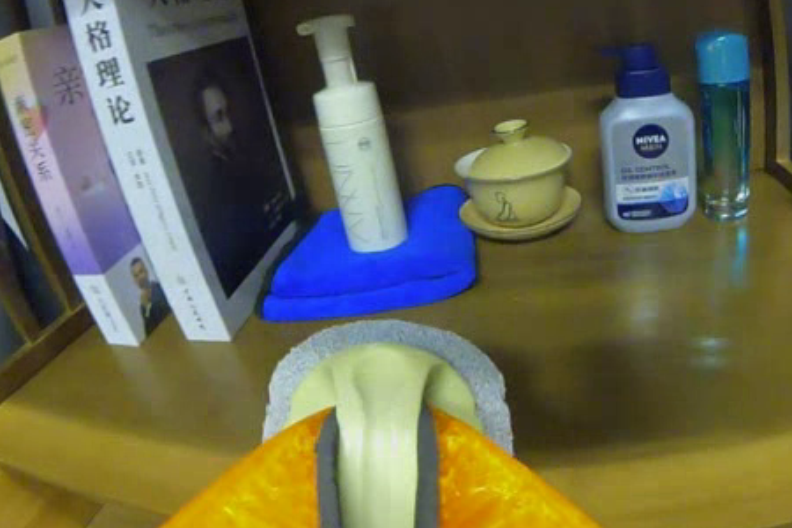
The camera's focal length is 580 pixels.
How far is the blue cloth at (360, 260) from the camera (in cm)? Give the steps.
Physical span ~ 12.9 cm
Edge pixels: (271, 281), (470, 236)
Span in pixels = sqrt((470 - 271)**2 + (281 - 236)**2) = 204 px
Depth = focal length * physical span / span in pixels = 580 * 12.9 / 204 = 36.7 cm
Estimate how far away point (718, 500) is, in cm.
15.1
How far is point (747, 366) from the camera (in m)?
0.21
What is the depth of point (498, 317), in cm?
30.6
